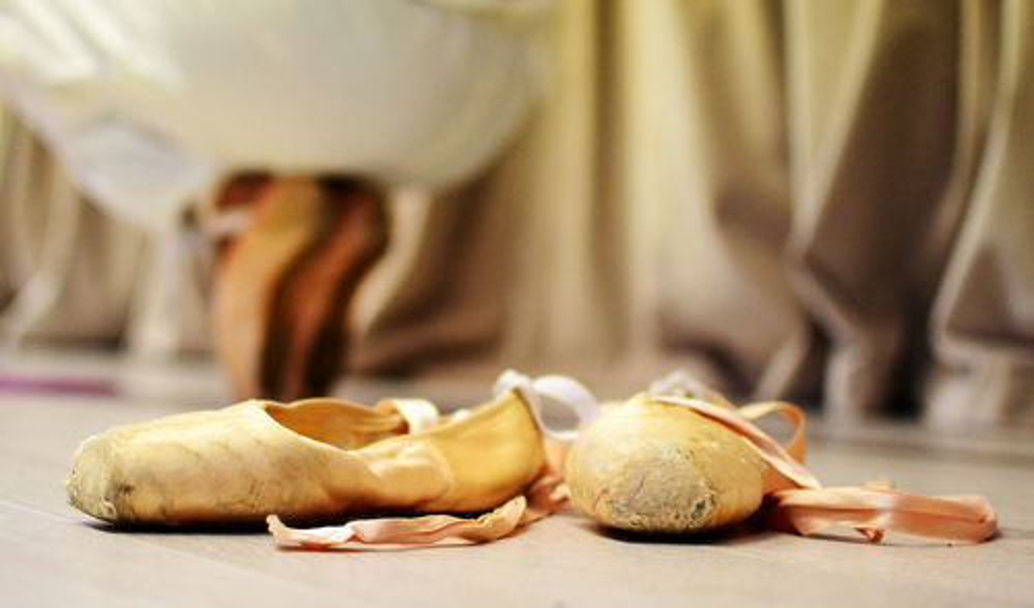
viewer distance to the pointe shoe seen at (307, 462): 740 mm
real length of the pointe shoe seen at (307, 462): 220 mm
